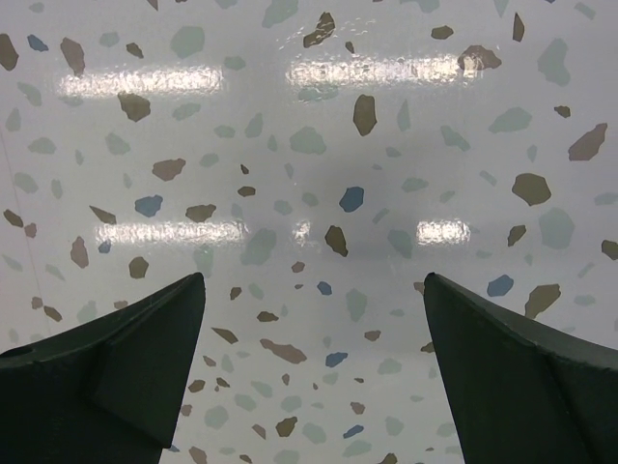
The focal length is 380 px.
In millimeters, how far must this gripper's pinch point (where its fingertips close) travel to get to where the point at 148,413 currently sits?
72

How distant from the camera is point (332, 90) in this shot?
0.651 feet

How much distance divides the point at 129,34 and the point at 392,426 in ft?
0.932

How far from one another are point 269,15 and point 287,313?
16.6 centimetres

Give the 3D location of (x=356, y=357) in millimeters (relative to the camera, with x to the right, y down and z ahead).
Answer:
(25, 76, 241)

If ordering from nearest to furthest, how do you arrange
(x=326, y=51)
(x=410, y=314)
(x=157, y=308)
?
(x=157, y=308) < (x=326, y=51) < (x=410, y=314)

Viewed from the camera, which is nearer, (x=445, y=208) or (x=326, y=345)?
(x=445, y=208)

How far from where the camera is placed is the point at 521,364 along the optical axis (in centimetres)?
7.8

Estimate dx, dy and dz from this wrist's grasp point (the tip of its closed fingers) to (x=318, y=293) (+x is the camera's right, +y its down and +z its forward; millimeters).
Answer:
(2, 16, 82)

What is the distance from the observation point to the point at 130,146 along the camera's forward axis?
8.54 inches

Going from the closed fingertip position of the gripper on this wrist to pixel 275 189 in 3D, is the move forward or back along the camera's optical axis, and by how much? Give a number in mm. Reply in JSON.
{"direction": "forward", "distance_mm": 67}

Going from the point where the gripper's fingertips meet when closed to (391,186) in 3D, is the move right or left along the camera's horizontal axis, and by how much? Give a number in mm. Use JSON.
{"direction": "right", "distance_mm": 43}

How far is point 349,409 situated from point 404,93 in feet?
0.653

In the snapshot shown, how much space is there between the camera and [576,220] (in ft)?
0.672

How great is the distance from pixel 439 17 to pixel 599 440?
0.188 m

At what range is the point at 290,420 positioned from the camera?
260 millimetres

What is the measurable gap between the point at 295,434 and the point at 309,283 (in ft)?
0.375

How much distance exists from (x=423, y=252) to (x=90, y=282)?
0.211 m

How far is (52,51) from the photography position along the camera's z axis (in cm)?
20.6

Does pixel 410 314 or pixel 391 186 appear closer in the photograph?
pixel 391 186

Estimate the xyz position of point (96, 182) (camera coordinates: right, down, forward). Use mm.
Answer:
(-132, -33, 225)

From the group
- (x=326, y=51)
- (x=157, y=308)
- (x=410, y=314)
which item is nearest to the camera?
(x=157, y=308)

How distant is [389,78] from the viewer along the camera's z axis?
0.194 metres

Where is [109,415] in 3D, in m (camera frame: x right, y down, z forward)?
(-0.045, 0.038, 0.081)

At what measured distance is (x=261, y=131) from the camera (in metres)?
0.208

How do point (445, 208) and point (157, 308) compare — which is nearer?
point (157, 308)

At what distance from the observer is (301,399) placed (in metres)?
0.254
